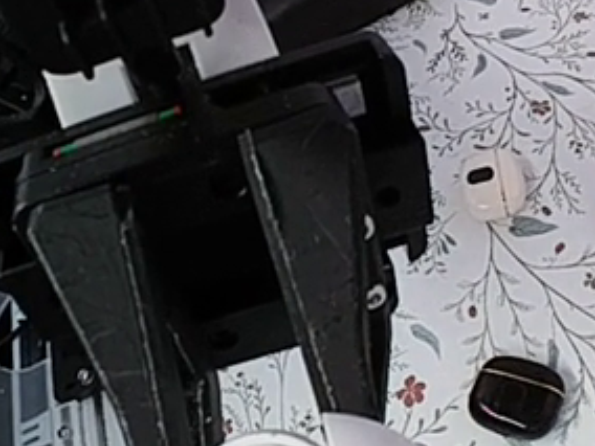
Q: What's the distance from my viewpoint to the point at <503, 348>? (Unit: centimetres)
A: 42.3 centimetres or so.
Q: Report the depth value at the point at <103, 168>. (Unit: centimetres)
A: Estimated at 13.7 centimetres.
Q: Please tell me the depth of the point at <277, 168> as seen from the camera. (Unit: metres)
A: Close to 0.129 metres.
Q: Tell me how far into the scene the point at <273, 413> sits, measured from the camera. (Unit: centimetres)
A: The point at <273, 413> sits about 45.6 centimetres away.
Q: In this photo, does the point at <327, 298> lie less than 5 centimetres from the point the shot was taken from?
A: no
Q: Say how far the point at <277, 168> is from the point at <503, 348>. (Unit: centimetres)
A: I'd say 33.4 centimetres.
